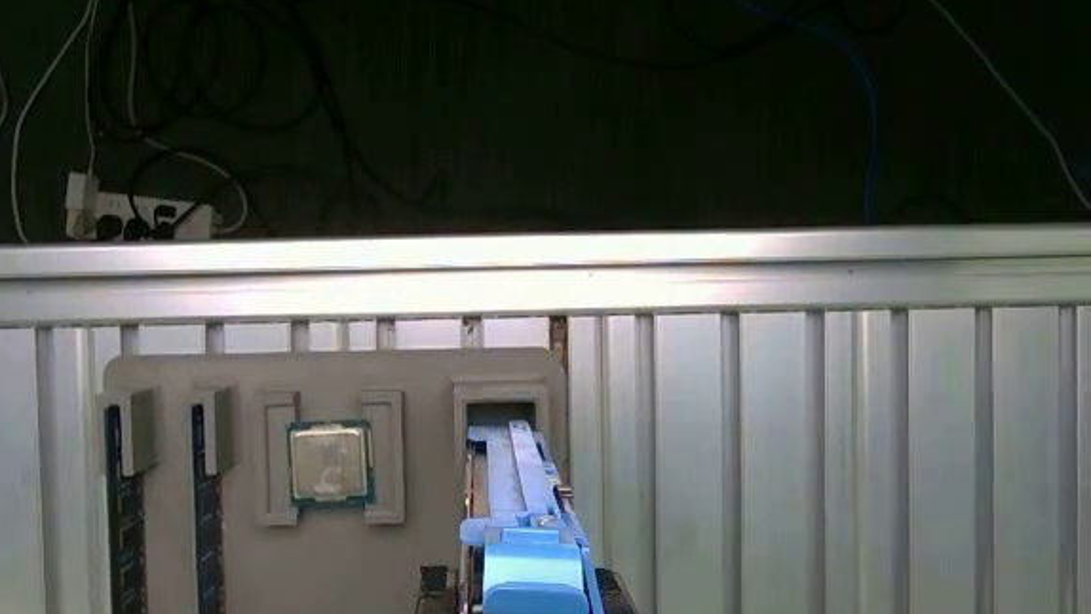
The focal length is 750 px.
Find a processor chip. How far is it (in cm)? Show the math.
Position in the image: (331, 462)
Endpoints: (329, 420), (333, 503)
Size in the image = √((333 - 329)² + (503 - 420)²) = 83 px
Real size ≈ 3.7 cm
Depth = focal length · real size / size in the image = 750 · 3.7 / 83 = 33.4 cm
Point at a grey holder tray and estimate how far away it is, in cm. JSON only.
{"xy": [341, 576], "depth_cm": 33.8}
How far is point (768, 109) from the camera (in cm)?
117.4
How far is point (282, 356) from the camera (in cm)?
33.8
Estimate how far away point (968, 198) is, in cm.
118.8
